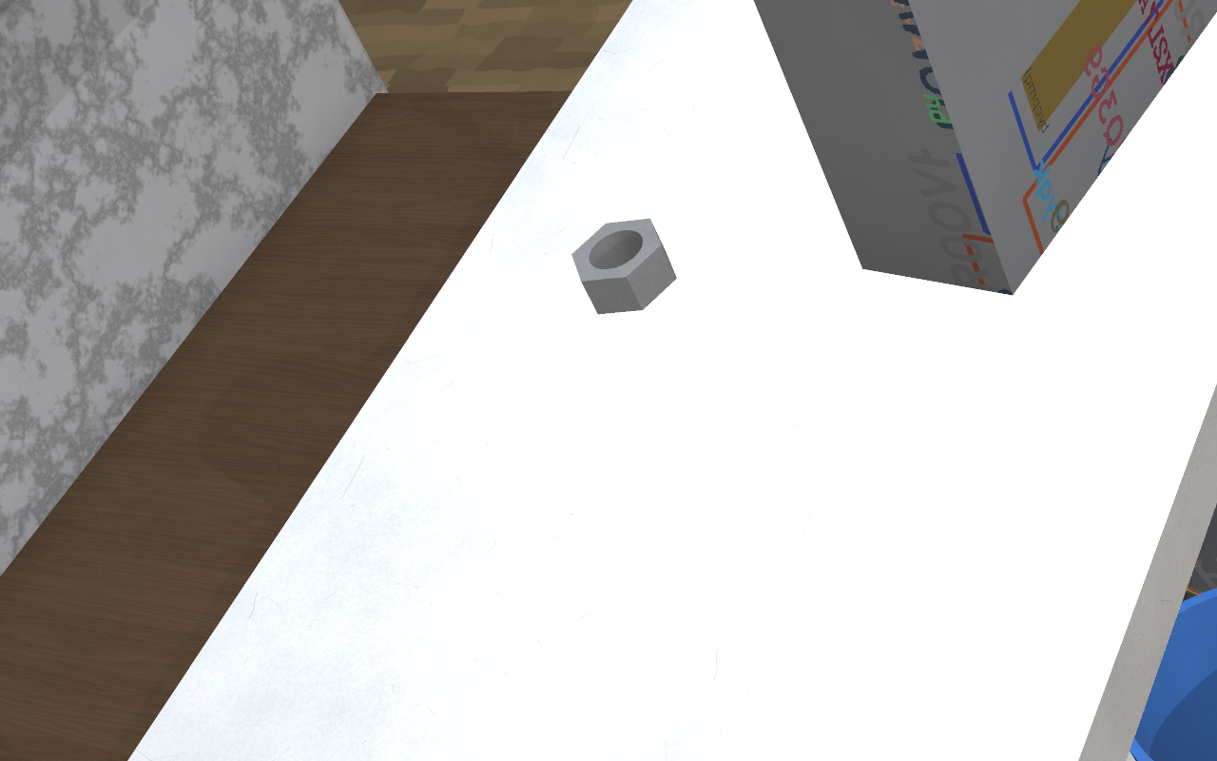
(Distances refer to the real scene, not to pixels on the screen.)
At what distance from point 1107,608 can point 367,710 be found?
143 mm

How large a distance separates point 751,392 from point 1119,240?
0.080 metres

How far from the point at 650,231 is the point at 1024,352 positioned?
96 millimetres

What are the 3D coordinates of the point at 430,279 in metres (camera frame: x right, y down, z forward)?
(-0.123, -0.070, 1.580)

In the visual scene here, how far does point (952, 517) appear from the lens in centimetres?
41.9

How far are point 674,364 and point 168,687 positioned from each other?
3.111 feet

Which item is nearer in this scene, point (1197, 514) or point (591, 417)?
point (1197, 514)

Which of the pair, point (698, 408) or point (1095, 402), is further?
point (698, 408)

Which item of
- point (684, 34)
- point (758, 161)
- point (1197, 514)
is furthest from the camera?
point (684, 34)

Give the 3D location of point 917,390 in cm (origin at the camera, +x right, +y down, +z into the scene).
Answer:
(6.1, 0.2, 44.8)

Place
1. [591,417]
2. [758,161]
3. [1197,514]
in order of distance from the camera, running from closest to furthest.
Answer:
[1197,514], [591,417], [758,161]

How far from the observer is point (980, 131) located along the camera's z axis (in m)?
0.437

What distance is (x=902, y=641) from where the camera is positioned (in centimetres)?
40.2

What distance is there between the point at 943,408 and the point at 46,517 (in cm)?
119.4

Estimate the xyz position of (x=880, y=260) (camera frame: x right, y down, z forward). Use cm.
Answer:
(5.7, -2.5, 47.4)

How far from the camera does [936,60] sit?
42.2 centimetres

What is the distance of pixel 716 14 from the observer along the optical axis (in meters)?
0.578

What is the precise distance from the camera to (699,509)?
447 millimetres

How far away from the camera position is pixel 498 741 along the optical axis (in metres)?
0.421

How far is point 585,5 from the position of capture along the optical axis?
3.594m

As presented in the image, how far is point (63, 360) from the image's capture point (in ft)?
5.085

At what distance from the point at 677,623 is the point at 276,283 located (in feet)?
4.118
